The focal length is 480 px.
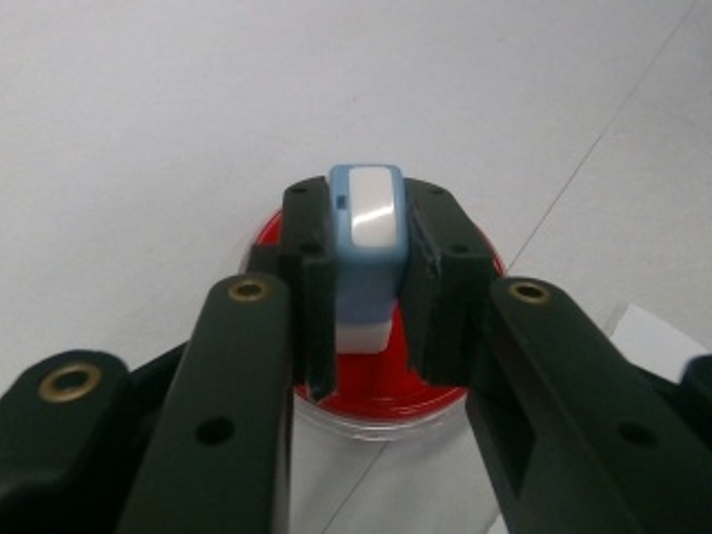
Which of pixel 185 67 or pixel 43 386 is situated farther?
pixel 185 67

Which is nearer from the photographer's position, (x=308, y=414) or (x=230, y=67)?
(x=308, y=414)

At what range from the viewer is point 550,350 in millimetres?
66

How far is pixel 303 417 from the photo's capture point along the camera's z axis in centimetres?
13.2

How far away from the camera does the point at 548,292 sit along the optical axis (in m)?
0.08

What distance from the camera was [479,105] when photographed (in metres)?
0.20

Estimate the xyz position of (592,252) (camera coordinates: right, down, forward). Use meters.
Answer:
(0.080, -0.005, 0.169)

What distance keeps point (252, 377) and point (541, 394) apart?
3.7 centimetres

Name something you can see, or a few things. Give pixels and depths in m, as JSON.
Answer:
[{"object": "blue-and-white stamp", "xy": [366, 239], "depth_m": 0.098}]

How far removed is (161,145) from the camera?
0.569 ft

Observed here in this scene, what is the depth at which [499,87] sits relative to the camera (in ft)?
0.68

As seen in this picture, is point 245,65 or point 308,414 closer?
point 308,414

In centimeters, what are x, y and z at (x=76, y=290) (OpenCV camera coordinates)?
(-8.5, 0.7, 14.3)

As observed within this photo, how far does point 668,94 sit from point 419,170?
0.404 feet

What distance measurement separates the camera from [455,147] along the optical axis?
0.19m

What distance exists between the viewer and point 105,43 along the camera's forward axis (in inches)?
7.77

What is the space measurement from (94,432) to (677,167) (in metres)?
0.22

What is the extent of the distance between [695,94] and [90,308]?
254 mm
